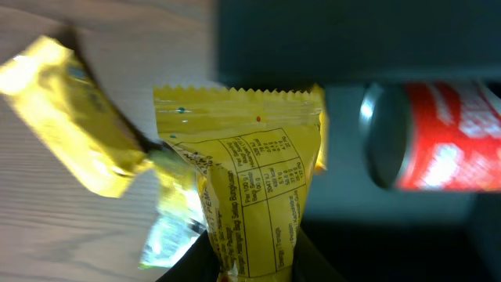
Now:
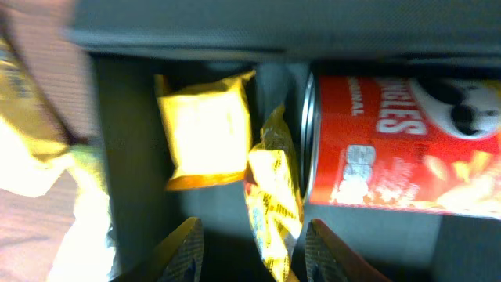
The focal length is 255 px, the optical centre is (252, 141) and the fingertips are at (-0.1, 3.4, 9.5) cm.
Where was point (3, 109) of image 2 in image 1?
[84, 124]
